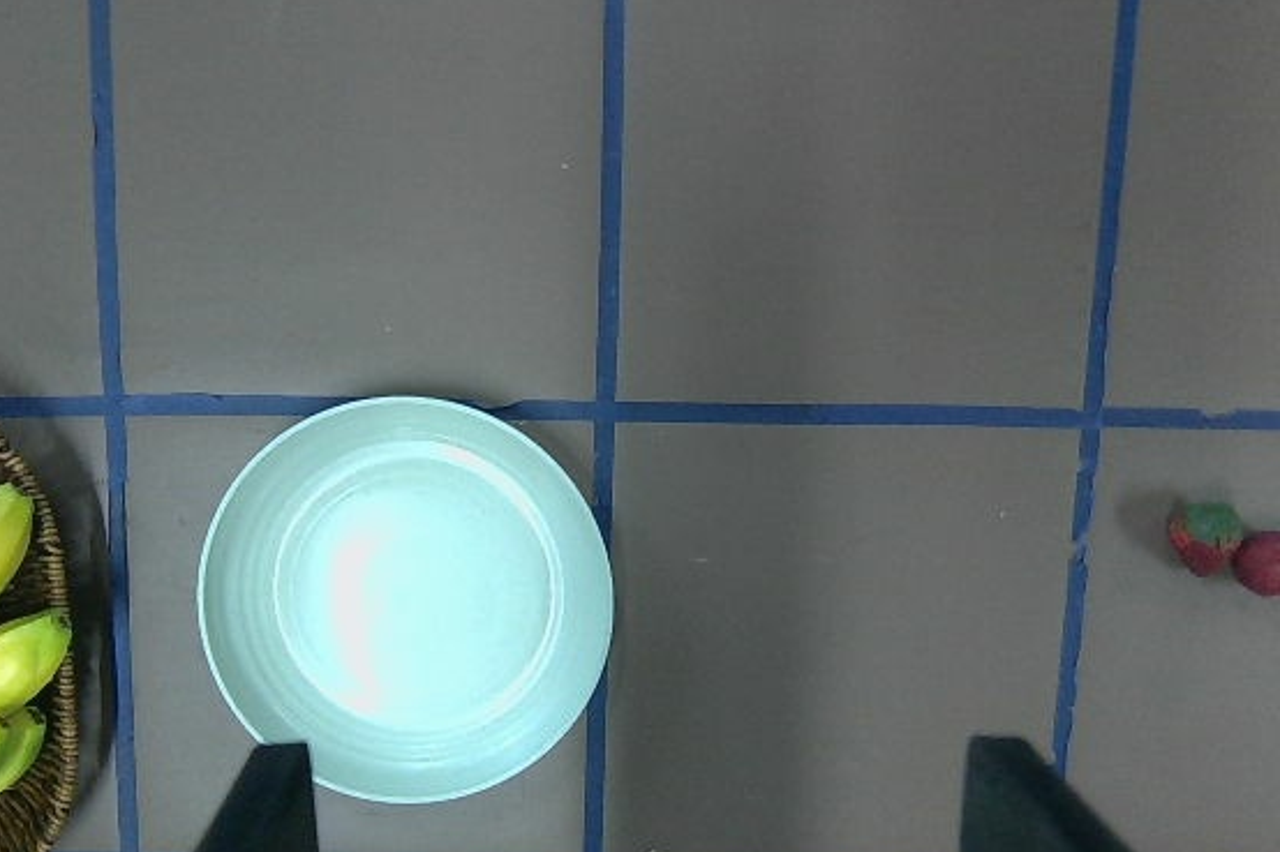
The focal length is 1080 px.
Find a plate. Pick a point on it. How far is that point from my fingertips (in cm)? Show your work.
Where the fingertips would meet: pixel (636, 762), depth ≈ 15.9 cm
Plate: pixel (405, 578), depth ≈ 52.9 cm
Ahead = object depth − fingertip depth = 52.9 − 15.9 = 37.0 cm
Right of the fingertips ≈ -8.7 cm
Down from the fingertips ≈ 0.0 cm
Distance = √(ahead² + right² + down²) = √(37.0² + (-8.7)² + 0.0²) = 38.0 cm
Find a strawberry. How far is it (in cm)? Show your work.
Pixel: (1204, 532)
Opposite edges: (1206, 504), (1206, 576)
Size in pixels = 576 − 504 = 72 px
True size ≈ 3.5 cm
Depth = focal length × true size / size in pixels = 1080 × 3.5 / 72 = 52.5 cm
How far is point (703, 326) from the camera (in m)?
0.520
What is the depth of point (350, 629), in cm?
53.2
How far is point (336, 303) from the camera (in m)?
0.517
